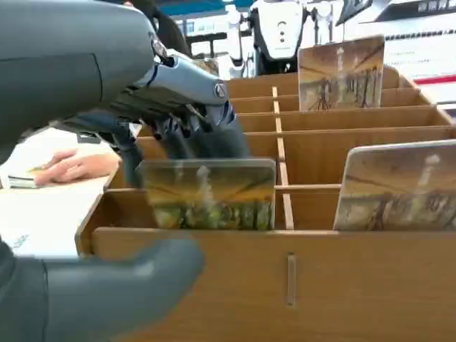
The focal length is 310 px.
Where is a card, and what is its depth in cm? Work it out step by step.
Position in the image: (211, 194)
Endpoints: (147, 194), (274, 194)
Span in the image = 274 - 147 = 127 px
Actual span ≈ 5.5 cm
Depth = focal length × actual span / span in the image = 310 × 5.5 / 127 = 13.4 cm
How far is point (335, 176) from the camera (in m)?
0.19
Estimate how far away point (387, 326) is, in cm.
12.8
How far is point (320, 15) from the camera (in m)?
1.77
